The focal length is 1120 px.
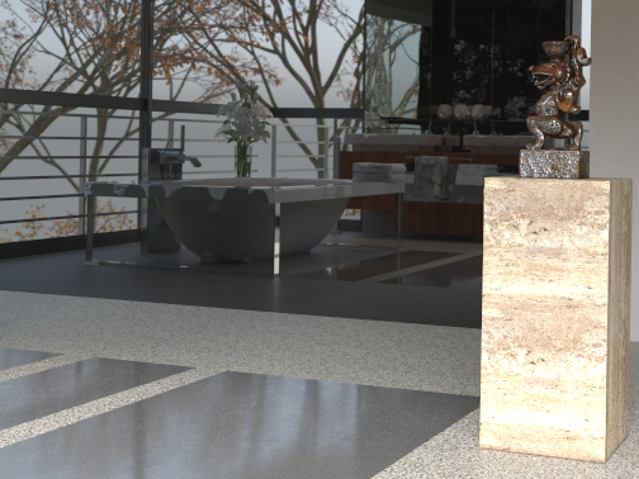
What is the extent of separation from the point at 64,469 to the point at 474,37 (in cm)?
267

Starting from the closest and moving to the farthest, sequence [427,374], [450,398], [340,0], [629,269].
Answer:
[629,269]
[450,398]
[427,374]
[340,0]

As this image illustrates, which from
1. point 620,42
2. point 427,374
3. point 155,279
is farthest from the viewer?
point 155,279

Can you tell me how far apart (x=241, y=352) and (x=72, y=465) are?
1.46 metres

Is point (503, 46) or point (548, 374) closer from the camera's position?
point (548, 374)

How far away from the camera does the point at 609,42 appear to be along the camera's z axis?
14.5 feet

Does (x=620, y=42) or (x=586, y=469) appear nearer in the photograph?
(x=586, y=469)

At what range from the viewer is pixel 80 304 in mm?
5428

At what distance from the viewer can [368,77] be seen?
4.92 m

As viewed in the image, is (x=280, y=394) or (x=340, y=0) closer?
(x=280, y=394)

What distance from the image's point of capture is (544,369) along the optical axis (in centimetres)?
282

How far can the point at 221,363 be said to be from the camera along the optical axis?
404 cm

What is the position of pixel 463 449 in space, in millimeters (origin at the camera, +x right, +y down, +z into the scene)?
(370, 535, 2914)

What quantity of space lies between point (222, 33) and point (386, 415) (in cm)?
253

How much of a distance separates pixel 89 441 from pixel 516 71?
2445 mm

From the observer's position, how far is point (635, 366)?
3964 mm

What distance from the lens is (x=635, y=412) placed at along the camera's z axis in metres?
3.29

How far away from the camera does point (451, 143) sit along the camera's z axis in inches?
188

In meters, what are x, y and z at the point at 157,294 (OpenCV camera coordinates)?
(-0.76, 0.26, 5.49)

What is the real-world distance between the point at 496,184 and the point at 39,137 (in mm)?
3456

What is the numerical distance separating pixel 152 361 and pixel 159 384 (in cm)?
38

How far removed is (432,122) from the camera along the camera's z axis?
4797mm

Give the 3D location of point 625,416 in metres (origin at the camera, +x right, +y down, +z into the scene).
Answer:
(0.82, 0.47, 2.99)
